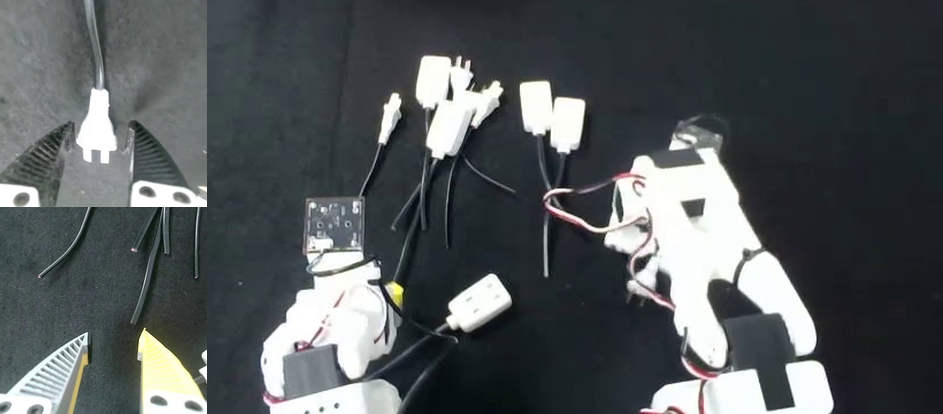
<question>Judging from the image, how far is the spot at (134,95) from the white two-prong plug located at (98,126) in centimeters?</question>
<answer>3.0</answer>
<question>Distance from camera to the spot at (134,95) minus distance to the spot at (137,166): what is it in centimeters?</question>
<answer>3.2</answer>
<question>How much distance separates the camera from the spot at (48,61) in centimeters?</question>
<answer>10.6</answer>
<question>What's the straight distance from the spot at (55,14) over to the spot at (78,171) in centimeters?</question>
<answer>11.9</answer>
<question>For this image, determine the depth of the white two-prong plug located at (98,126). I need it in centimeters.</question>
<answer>11.8</answer>
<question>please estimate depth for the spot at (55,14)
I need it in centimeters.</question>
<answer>9.3</answer>
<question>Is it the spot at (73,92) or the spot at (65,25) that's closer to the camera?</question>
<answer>spot at (65,25)</answer>
